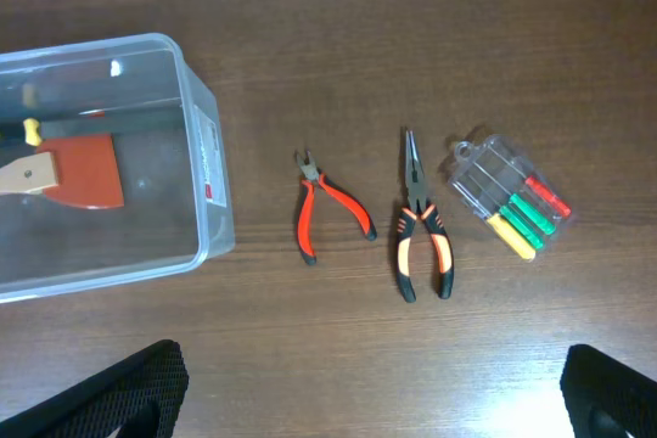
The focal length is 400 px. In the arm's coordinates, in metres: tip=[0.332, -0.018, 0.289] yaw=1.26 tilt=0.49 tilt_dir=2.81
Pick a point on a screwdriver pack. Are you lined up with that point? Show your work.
Screwdriver pack: at (514, 200)
Where the gripper would land: (371, 270)
Offset right in the picture ≈ 0.140 m
Offset up in the picture ≈ 0.071 m
Picture right, in the arm's axes = (cos(yaw), sin(yaw)) = (cos(1.26), sin(1.26)) = (0.306, 0.952)
Picture up, in the arm's axes = (-sin(yaw), cos(yaw)) = (-0.952, 0.306)
Move = offset right × picture right + offset up × picture up = 0.140 × (0.306, 0.952) + 0.071 × (-0.952, 0.306) = (-0.025, 0.155) m
New position = tip + move = (0.332, -0.018) + (-0.025, 0.155) = (0.307, 0.137) m
Distance to move = √((-0.025)² + 0.155²) = 0.157 m
Lined up (within 0.02 m)? 0.157 ≥ 0.02, so no
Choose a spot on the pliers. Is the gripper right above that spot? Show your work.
Pliers: at (316, 178)
Where the gripper would land: (371, 270)
Offset right in the picture ≈ -0.055 m
Offset up in the picture ≈ 0.092 m
Picture right, in the arm's axes = (cos(yaw), sin(yaw)) = (cos(1.26), sin(1.26)) = (0.306, 0.952)
Picture up, in the arm's axes = (-sin(yaw), cos(yaw)) = (-0.952, 0.306)
Move = offset right × picture right + offset up × picture up = -0.055 × (0.306, 0.952) + 0.092 × (-0.952, 0.306) = (-0.104, -0.024) m
New position = tip + move = (0.332, -0.018) + (-0.104, -0.024) = (0.228, -0.042) m
Distance to move = √((-0.104)² + (-0.024)²) = 0.107 m
Lined up (within 0.02 m)? 0.107 ≥ 0.02, so no
